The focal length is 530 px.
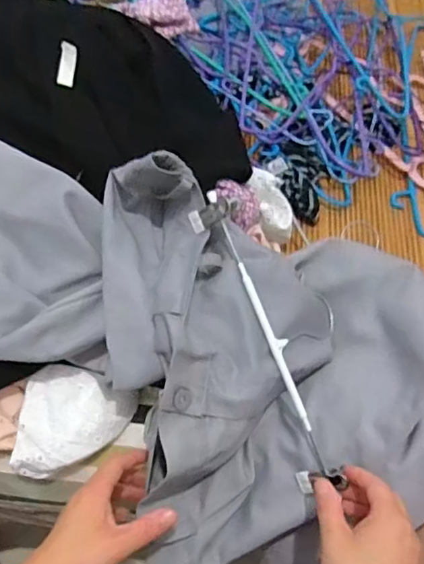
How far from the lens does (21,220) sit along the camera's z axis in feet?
1.70

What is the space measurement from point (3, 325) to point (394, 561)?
1.280ft

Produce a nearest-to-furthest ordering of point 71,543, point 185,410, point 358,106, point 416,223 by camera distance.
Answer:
point 71,543, point 185,410, point 416,223, point 358,106

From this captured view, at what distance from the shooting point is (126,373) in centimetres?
48.4

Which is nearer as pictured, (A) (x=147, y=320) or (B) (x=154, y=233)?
(A) (x=147, y=320)

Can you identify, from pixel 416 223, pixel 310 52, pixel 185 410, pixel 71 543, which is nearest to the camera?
pixel 71 543

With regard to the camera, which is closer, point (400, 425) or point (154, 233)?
point (400, 425)

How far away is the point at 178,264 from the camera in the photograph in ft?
1.64

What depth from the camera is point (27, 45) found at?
56.5cm

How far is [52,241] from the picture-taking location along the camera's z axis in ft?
1.71

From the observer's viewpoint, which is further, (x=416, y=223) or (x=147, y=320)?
(x=416, y=223)

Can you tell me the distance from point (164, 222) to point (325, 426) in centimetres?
25.2

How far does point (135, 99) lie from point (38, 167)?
129 millimetres

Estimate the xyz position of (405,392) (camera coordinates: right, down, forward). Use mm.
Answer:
(171, 101, 480)

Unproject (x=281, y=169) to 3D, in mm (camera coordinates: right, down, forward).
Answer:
(85, -137, 692)

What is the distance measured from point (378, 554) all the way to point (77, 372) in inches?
12.67

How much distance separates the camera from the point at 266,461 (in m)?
0.51

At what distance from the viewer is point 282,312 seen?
1.662 feet

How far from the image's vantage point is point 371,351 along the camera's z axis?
52.5 cm

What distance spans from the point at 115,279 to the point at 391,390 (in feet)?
0.89

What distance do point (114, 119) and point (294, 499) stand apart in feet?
1.38

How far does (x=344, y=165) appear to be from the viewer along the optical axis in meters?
0.74

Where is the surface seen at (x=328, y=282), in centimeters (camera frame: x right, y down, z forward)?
(11.7, 0.3, 55.6)
